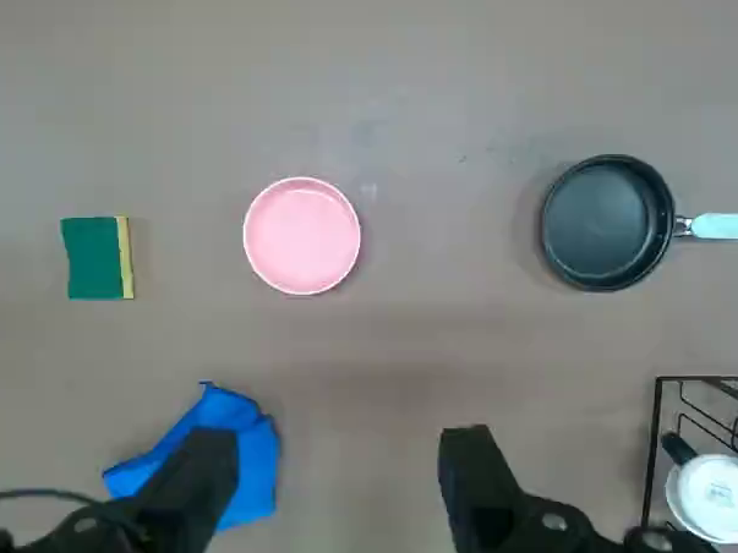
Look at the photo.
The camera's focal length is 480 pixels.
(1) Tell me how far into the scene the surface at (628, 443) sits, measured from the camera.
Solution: 62.9 centimetres.
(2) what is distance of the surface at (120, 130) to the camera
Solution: 57.8 centimetres.
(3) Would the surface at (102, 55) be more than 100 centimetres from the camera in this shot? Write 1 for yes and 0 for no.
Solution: 0
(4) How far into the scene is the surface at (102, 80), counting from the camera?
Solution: 57.0 centimetres.
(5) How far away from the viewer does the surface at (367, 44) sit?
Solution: 56.1 centimetres.
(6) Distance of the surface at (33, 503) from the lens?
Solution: 65.0 centimetres.
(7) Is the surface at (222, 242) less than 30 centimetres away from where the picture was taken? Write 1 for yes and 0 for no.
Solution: 0
